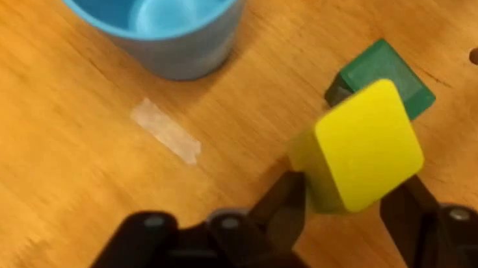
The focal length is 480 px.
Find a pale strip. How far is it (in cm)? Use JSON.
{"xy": [166, 131], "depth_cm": 24.9}
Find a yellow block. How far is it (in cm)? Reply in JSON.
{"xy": [369, 146], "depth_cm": 13.7}
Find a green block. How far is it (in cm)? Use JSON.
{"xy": [382, 67], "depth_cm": 21.2}
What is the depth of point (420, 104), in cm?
21.2
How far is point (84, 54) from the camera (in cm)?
25.3
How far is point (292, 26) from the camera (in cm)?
25.9
